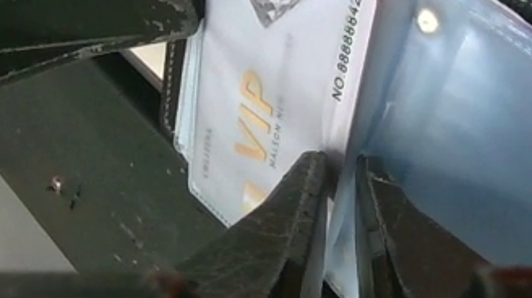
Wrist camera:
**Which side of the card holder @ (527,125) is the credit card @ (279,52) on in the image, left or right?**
left

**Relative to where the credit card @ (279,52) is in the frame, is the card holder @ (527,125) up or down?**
down

